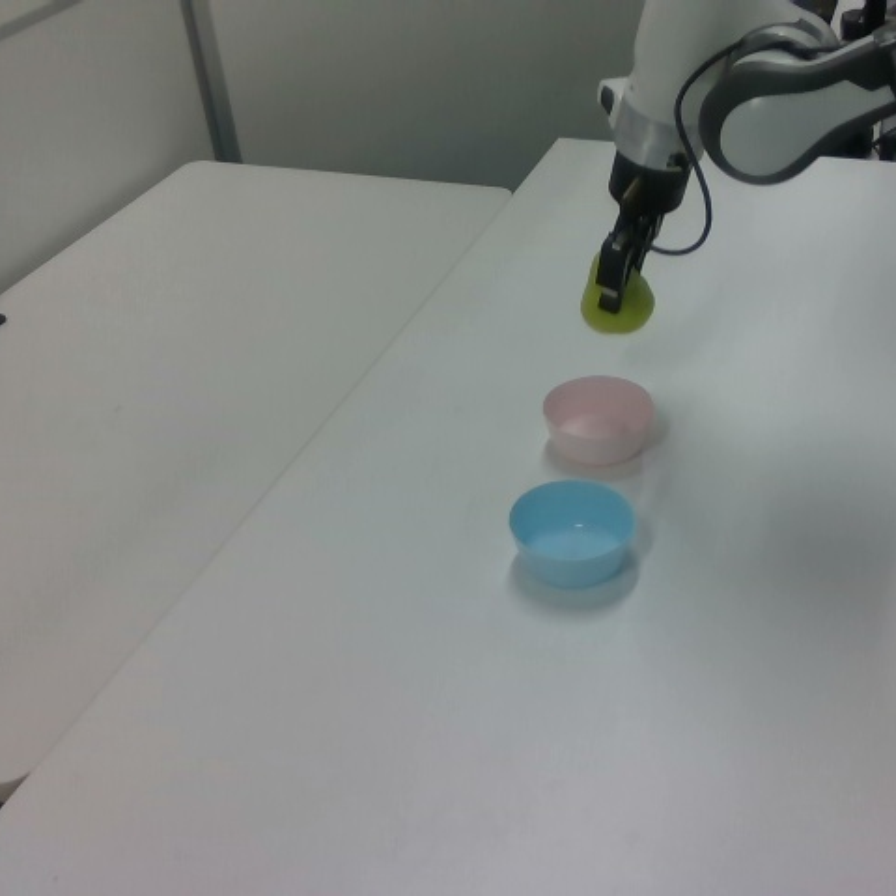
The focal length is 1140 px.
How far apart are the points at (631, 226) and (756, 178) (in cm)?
18.9
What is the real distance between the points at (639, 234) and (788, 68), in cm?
25.7
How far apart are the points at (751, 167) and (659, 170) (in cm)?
15.8
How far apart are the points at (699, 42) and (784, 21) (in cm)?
7.3
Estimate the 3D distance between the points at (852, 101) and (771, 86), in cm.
6.2
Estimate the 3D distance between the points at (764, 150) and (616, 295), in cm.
28.9
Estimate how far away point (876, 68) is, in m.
0.861
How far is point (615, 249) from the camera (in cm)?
109.6
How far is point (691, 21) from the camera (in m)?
0.948
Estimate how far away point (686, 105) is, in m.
1.005
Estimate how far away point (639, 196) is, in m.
1.082
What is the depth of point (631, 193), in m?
1.084
